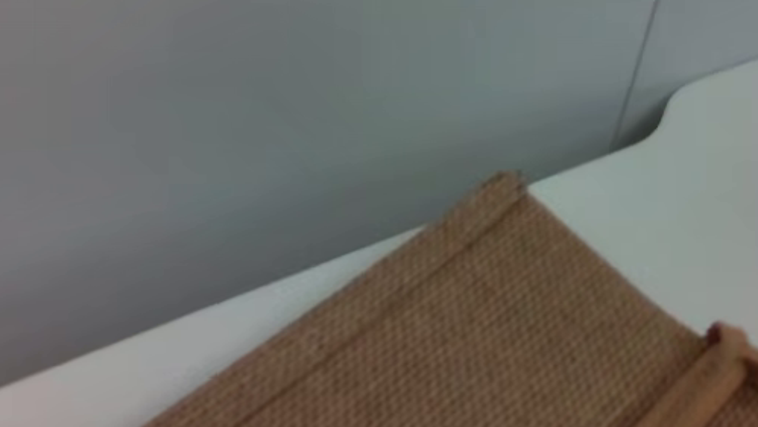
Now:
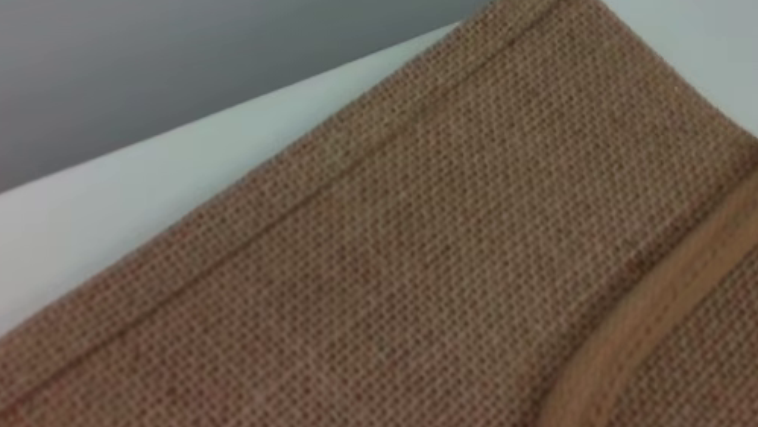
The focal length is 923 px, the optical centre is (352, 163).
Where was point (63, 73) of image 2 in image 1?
[61, 275]
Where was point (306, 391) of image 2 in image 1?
out of view
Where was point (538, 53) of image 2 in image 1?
[494, 255]
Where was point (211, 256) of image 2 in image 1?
out of view
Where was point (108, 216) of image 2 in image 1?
[97, 409]
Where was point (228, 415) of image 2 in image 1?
out of view
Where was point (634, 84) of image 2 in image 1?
[581, 283]
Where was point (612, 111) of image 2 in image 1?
[563, 308]
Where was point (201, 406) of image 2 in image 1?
out of view
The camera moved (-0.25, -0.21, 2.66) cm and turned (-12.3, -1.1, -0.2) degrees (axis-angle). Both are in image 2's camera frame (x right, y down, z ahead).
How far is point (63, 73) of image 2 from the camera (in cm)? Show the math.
In image 1: (61, 275)
Lens distortion: small
Without the rotation = (61, 275) rotated by (12.3, 1.1, 0.2) degrees = (81, 75)
Disparity in x = 81 - 63 = 18 px
Pixels from centre = 81 - 352 = -271 px
Depth = (focal length × move right - pixels from centre × move ahead) / disparity = (923 × (-0.25) - (-271) × 2.66) / 18 = (-230.75 - (-720.86)) / 18 = 490.11 / 18 = 27.2 cm
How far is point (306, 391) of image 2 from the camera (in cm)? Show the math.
In image 1: out of view, so can't triangulate
Estimated depth ≈ 20.2 cm
